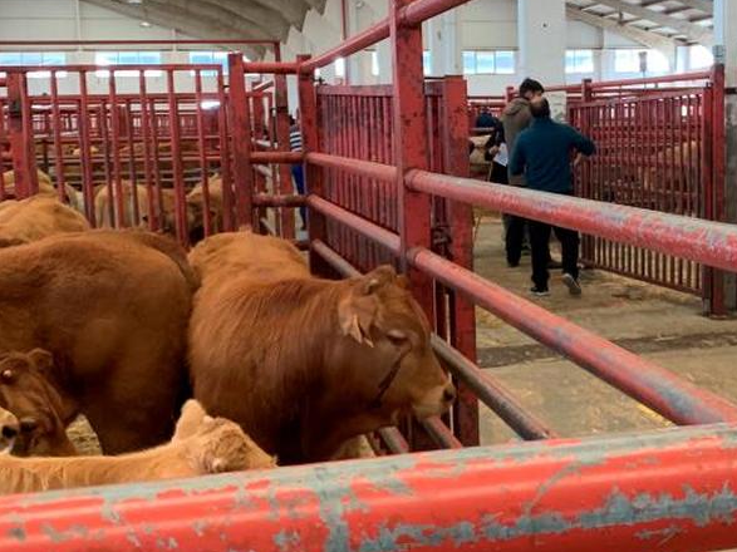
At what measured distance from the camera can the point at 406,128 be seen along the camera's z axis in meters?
3.05

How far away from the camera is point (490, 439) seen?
5.12 m

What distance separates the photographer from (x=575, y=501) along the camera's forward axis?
661 mm

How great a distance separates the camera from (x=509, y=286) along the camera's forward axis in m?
9.59

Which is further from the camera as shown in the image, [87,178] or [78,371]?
[87,178]

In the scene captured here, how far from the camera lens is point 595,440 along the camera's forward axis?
2.34 ft

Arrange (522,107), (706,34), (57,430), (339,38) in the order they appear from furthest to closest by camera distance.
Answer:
1. (706,34)
2. (339,38)
3. (522,107)
4. (57,430)

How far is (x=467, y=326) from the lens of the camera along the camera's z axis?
128 inches

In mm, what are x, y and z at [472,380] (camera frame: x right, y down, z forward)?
(286, 285, 2771)

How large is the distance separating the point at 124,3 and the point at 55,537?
40.0m

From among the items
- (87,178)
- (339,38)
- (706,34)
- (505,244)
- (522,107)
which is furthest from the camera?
(706,34)

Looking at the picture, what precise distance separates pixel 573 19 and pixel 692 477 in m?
36.7

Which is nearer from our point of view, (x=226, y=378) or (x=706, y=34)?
(x=226, y=378)

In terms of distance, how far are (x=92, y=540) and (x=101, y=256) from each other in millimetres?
3496

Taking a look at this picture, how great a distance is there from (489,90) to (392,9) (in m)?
29.1

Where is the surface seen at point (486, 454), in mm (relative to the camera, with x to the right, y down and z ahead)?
(81, 122, 693)

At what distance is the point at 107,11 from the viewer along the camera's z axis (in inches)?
1532

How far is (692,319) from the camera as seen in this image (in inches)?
307

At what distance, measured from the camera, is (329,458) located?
3.73m

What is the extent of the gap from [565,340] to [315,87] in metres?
4.34

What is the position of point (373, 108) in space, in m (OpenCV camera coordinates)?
(0.02, -0.67, 4.10)

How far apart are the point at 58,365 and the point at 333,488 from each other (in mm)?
3448

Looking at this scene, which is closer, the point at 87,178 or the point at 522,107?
the point at 87,178
